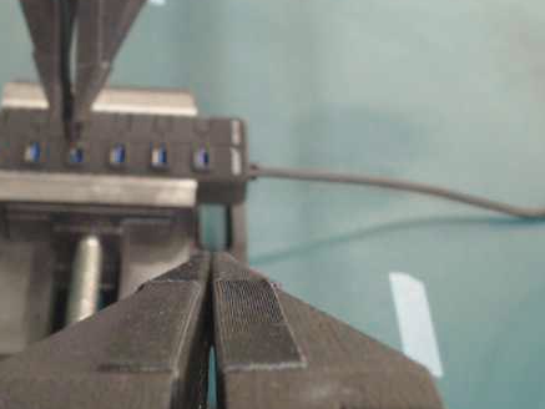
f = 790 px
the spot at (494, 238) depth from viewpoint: 0.403 metres
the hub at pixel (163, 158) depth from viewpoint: 0.342 metres
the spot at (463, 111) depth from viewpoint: 0.469 metres
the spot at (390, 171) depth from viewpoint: 0.428 metres
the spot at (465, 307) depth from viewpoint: 0.370 metres
